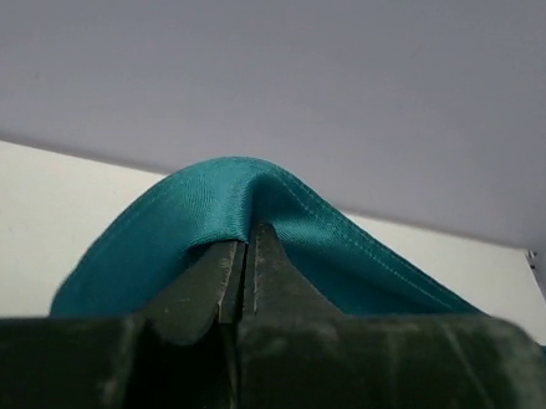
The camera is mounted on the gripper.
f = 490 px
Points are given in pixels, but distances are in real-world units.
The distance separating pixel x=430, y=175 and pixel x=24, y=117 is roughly 626mm.
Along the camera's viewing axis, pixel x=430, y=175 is 801mm out.
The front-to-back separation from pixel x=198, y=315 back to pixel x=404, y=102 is 594mm.
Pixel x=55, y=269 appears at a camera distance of 601mm.
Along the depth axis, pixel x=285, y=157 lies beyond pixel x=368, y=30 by 176mm.
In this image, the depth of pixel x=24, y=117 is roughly 666mm.
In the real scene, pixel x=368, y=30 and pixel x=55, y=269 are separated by 482mm, point to point.
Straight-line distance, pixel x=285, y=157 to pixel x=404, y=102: 196mm.
